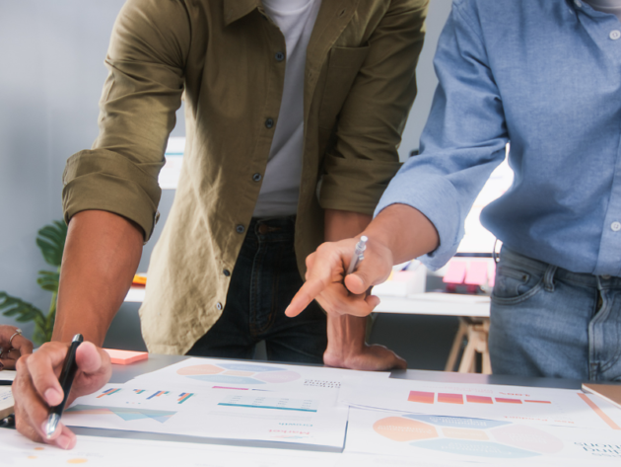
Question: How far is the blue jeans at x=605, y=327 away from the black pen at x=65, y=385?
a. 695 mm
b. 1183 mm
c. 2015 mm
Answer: a

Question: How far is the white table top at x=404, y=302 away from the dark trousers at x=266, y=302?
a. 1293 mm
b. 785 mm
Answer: a

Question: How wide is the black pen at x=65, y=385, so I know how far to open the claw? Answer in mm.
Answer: 11 mm.

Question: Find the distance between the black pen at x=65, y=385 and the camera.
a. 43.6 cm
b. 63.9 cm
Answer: b

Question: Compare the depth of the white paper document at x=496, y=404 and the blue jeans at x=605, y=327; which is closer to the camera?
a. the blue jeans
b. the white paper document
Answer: b

